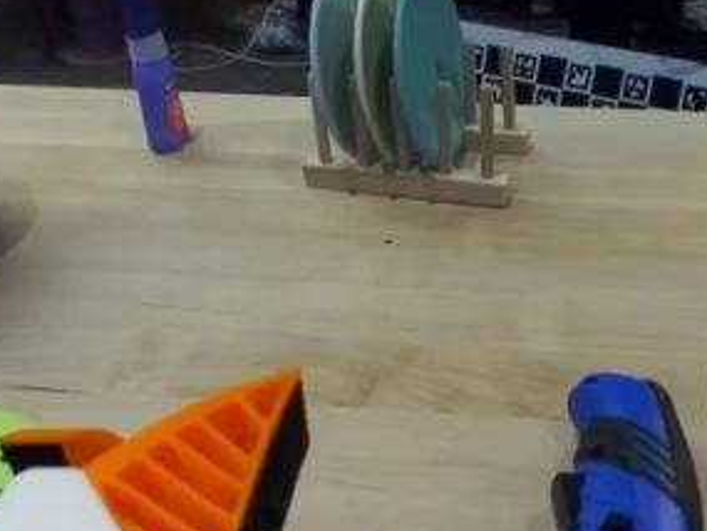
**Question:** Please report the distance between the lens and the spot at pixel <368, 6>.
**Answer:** 0.519 m

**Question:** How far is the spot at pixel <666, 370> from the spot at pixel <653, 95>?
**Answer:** 1.265 m

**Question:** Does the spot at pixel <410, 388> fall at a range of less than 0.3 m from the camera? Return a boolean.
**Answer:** false

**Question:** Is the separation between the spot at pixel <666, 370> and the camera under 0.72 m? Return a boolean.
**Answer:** true

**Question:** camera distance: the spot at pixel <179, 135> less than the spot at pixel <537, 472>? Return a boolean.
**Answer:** false

